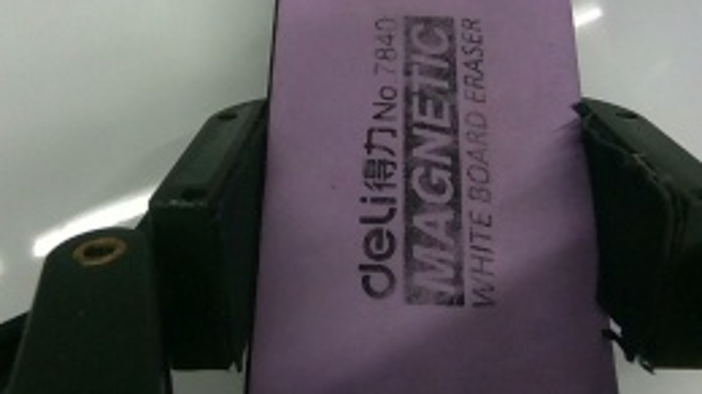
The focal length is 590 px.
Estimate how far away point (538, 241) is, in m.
0.081
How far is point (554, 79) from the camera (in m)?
0.090
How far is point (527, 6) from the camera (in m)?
0.094
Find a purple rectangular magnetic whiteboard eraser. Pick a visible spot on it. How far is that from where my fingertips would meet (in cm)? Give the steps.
Where the fingertips would meet: pixel (414, 163), depth ≈ 11.4 cm
Purple rectangular magnetic whiteboard eraser: pixel (430, 346), depth ≈ 7.5 cm
Forward = object depth - fingertip depth = 7.5 - 11.4 = -3.9 cm
Right of the fingertips ≈ -0.1 cm
Down from the fingertips ≈ 2.1 cm
Straight-line distance = √(forward² + right² + down²) = √((-3.9)² + (-0.1)² + 2.1²) = 4.4 cm
